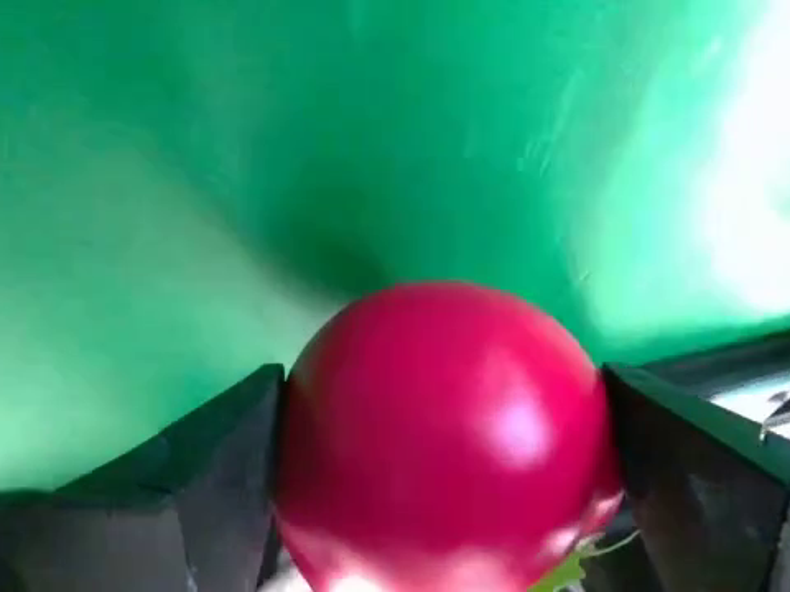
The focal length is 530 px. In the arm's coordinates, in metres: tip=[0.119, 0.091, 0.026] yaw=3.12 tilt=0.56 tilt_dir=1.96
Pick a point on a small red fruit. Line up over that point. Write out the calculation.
Small red fruit: at (441, 436)
Where the gripper would land: (459, 384)
Gap right in the picture ≈ -0.009 m
Gap up in the picture ≈ 0.019 m, ignoring height (the point only appears below the landing spot because of the viewpoint)
Picture right, in the arm's axes = (cos(yaw), sin(yaw)) = (cos(3.12), sin(3.12)) = (-1.000, 0.022)
Picture up, in the arm's axes = (-sin(yaw), cos(yaw)) = (-0.022, -1.000)
Move = gap right * picture right + gap up * picture up = -0.009 * (-1.000, 0.022) + 0.019 * (-0.022, -1.000) = (0.009, -0.019) m
Target = tip + move = (0.119, 0.091) + (0.009, -0.019) = (0.128, 0.072) m
Distance to move = sqrt(0.009^2 + (-0.019)^2) = 0.021 m
Lined up already (within 0.02 m)? 0.021 >= 0.02, so no
